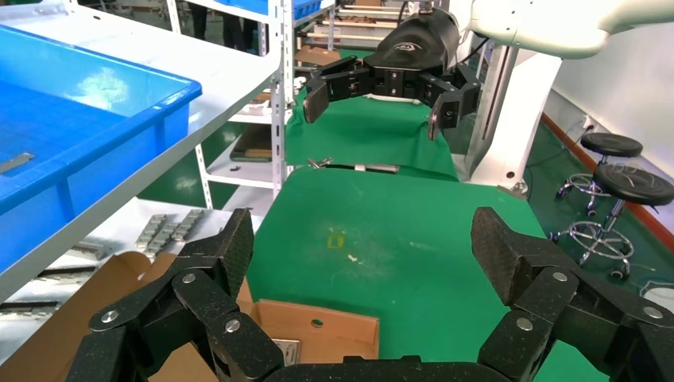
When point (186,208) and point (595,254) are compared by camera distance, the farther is point (595,254).
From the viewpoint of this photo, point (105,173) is 0.3 m away.
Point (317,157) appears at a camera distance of 1.4 m.
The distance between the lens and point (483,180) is 1.9 m.
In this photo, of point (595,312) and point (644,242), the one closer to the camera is point (595,312).
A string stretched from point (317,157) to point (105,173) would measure 1.1 m.
